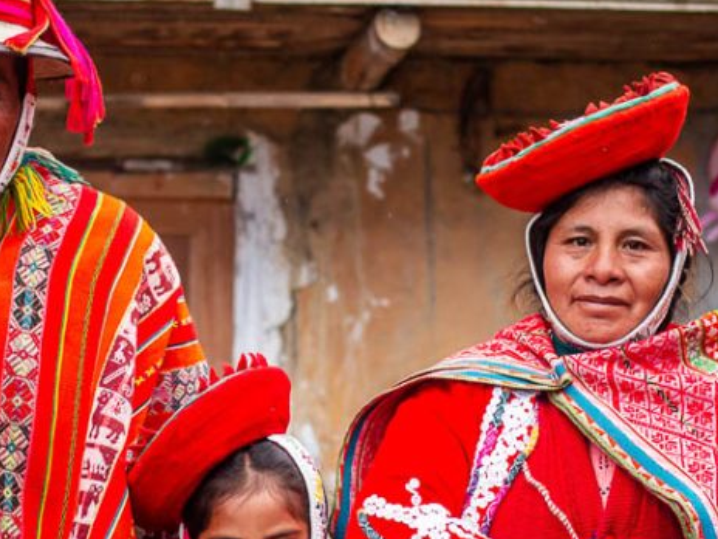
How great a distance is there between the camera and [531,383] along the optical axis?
2.59 m

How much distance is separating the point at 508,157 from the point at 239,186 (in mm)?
2887

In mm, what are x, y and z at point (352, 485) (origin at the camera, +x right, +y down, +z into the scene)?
(-11, 358, 2669)

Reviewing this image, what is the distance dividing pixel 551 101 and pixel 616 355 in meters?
3.22

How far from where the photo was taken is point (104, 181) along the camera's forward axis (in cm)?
546

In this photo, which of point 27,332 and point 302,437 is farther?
point 302,437

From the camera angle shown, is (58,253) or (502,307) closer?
(58,253)

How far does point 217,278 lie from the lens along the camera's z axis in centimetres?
550

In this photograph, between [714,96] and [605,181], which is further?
[714,96]

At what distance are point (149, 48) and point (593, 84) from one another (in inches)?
61.0

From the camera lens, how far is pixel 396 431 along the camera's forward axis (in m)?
2.63

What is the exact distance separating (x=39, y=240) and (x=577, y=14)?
2757 millimetres

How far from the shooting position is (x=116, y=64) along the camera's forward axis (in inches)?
214

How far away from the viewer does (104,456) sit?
2.49m

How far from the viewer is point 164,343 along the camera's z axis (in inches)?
105

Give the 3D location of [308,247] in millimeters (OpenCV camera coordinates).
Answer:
(-171, -76, 5481)

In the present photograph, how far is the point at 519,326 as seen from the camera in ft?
9.10

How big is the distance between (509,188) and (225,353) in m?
2.93

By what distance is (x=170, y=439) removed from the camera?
104 inches

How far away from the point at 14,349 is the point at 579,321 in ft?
2.97

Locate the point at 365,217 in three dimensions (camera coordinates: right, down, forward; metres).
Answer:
(0.02, -0.18, 5.52)
